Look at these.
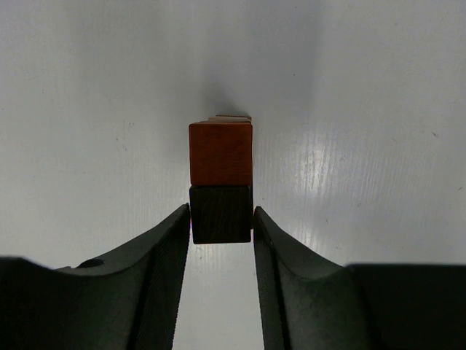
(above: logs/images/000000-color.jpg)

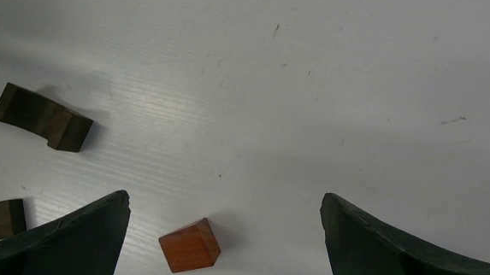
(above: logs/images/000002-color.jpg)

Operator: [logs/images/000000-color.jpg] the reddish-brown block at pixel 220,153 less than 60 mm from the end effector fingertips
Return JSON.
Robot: {"answer": true}
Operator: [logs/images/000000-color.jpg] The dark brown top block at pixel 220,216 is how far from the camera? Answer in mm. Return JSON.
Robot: {"answer_mm": 143}
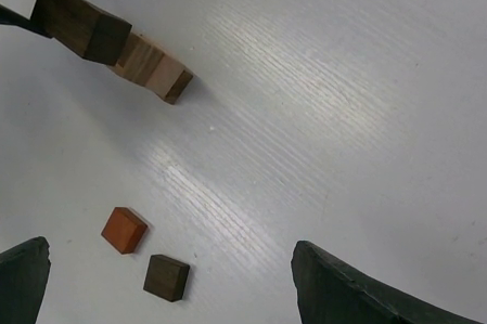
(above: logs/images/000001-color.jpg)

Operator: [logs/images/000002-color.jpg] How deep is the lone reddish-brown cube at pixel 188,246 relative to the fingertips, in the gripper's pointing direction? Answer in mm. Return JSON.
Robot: {"answer_mm": 20}
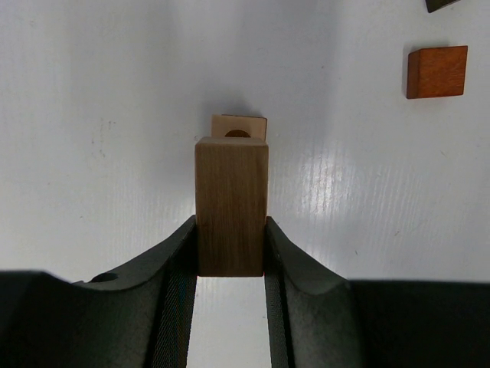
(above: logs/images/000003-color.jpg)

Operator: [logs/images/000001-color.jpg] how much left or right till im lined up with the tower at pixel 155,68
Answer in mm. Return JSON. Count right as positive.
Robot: {"right_mm": -17}
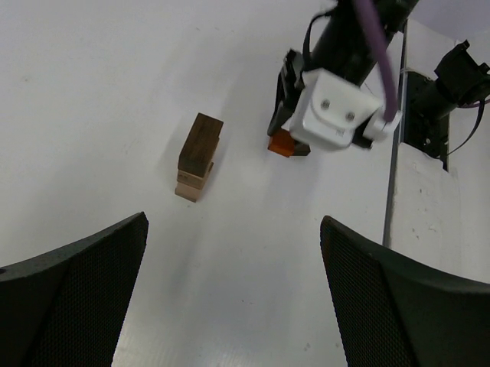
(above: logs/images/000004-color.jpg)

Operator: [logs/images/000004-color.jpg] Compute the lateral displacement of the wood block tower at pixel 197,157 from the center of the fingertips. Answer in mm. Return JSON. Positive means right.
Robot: {"right_mm": -42}
